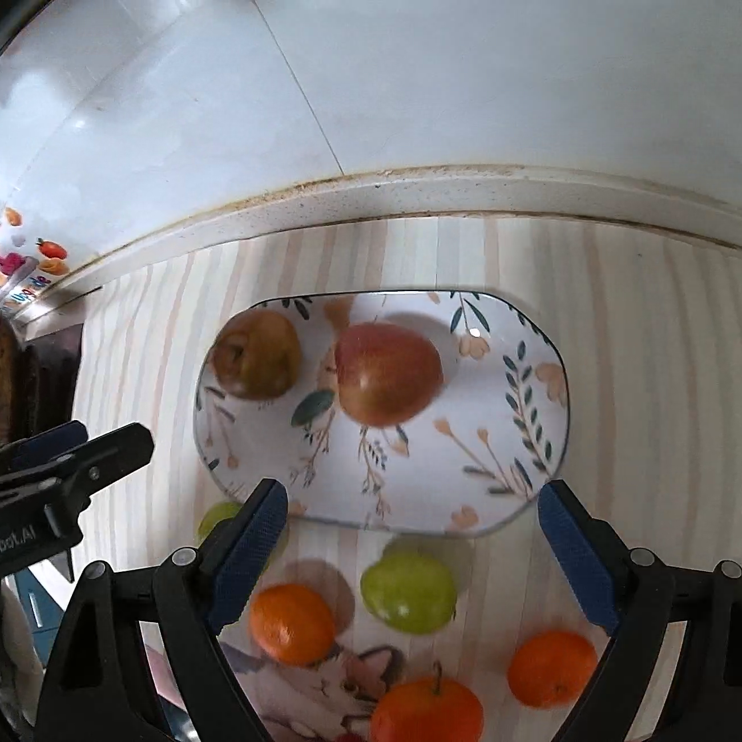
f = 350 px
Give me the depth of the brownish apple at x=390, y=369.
Close to 7.5 inches.
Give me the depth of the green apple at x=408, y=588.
Close to 7.2 inches.
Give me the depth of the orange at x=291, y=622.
Close to 7.4 inches.
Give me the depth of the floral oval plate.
Close to 8.9 inches.
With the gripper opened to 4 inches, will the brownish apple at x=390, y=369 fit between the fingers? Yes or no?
Yes
